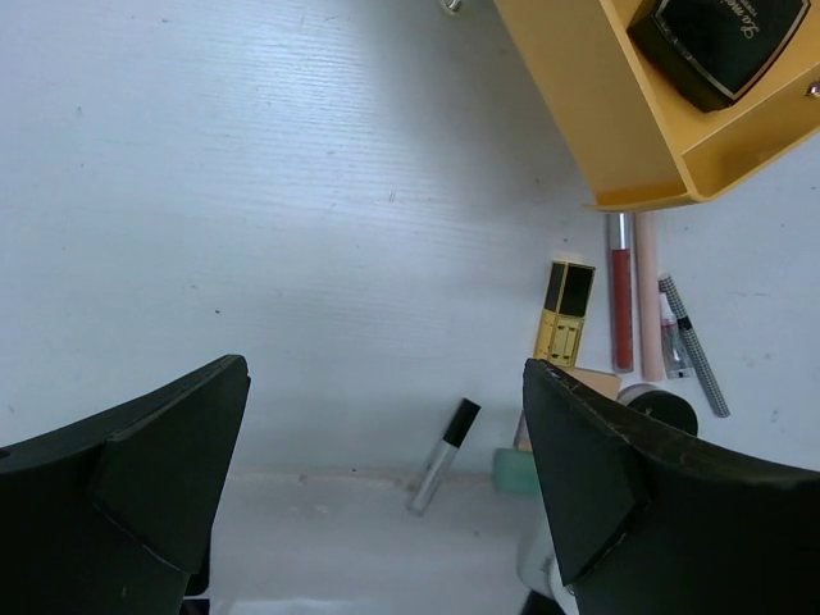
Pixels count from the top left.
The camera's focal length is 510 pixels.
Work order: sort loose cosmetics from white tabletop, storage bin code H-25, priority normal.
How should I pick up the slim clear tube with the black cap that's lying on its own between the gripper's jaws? Gently, by its sides
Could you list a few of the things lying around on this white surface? Slim tubes, a gold-and-black case, a patterned stick
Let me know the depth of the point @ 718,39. 23.0cm
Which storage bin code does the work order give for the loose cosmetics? H-25
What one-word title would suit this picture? Cosmetics
